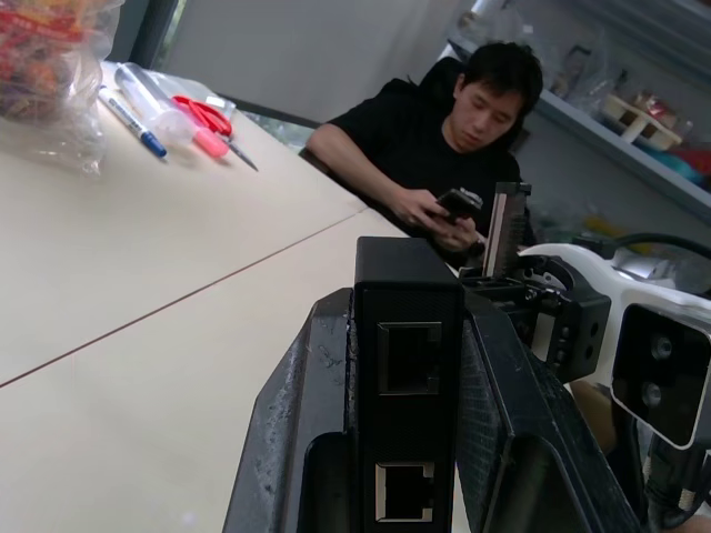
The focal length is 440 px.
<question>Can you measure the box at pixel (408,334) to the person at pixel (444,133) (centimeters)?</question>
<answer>109.6 centimeters.</answer>
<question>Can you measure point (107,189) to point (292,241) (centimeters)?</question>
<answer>17.7 centimeters.</answer>
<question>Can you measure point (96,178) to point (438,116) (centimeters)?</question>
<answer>93.2 centimeters.</answer>
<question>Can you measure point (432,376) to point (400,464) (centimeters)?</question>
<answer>1.8 centimeters.</answer>
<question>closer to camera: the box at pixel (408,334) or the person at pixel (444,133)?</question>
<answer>The box.</answer>
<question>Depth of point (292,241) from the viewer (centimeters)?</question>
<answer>44.9 centimeters.</answer>
